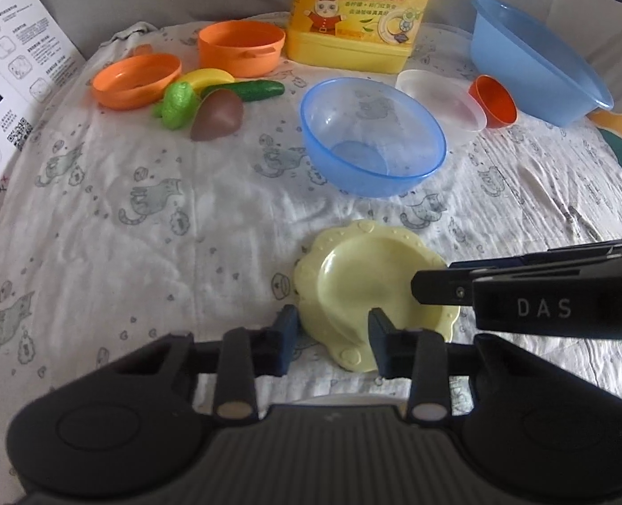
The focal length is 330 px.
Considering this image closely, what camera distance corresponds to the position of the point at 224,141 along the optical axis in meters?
0.240

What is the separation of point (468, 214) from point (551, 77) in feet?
0.837

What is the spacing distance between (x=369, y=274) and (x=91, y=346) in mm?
159

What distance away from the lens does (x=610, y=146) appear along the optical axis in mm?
445

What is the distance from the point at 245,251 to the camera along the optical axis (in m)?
0.191

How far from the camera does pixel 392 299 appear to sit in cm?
17.4

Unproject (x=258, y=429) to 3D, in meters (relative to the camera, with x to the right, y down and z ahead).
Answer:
(-0.010, 0.034, 0.058)

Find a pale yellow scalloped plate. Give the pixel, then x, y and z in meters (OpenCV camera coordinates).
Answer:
[364, 287], at (0.028, 0.019, 0.176)

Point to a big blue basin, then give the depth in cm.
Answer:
(534,60), 28.2 cm

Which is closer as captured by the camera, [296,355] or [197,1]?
[296,355]

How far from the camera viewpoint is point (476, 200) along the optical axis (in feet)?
0.819

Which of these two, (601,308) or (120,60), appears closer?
(601,308)

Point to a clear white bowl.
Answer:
(440, 100)

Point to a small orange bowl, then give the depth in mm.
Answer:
(493, 100), 314 mm

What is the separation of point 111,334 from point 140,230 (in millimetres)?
69

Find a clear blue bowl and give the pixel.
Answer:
(373, 135)

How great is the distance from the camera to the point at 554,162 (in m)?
0.315

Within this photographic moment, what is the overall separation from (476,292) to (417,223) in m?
0.120

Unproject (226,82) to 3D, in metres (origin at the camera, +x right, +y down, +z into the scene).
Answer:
(-0.078, -0.152, 0.265)

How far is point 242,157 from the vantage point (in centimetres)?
23.3

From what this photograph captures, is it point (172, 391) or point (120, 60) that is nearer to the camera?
point (172, 391)

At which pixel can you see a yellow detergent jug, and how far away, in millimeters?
(364, 6), 269 millimeters

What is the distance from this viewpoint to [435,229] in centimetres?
22.2
